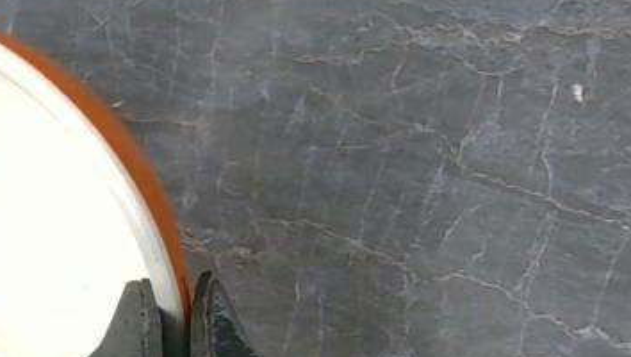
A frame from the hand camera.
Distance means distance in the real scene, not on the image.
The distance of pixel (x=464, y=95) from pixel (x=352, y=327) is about 77 mm.
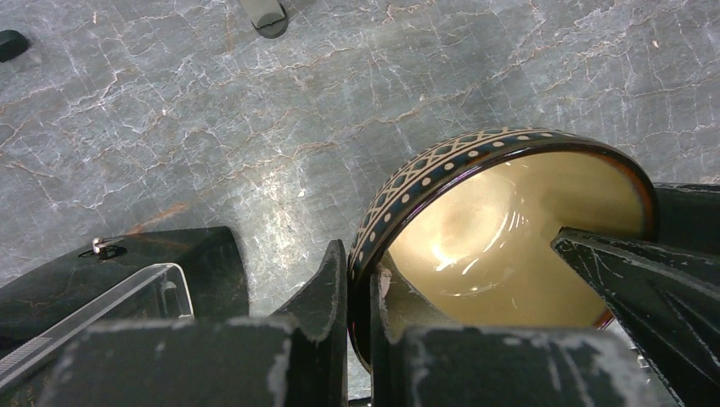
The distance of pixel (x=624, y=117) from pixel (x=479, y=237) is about 176 mm.
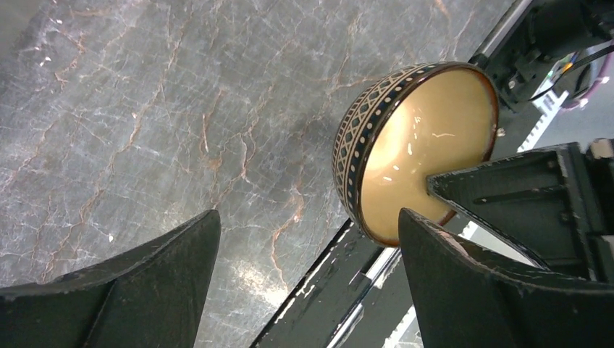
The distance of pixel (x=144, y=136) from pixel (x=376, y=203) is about 202 mm.
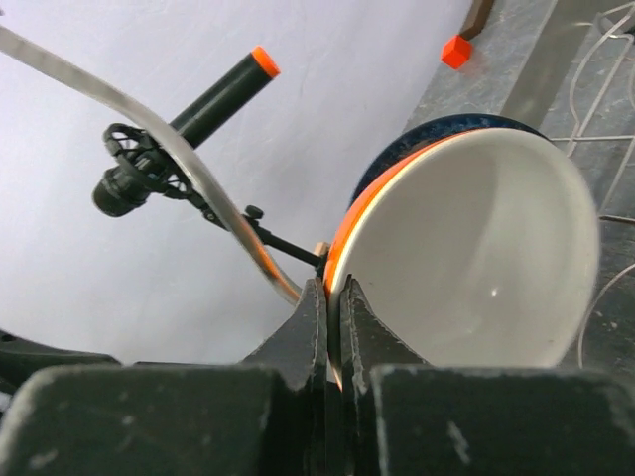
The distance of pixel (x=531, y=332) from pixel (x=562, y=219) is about 50 mm.
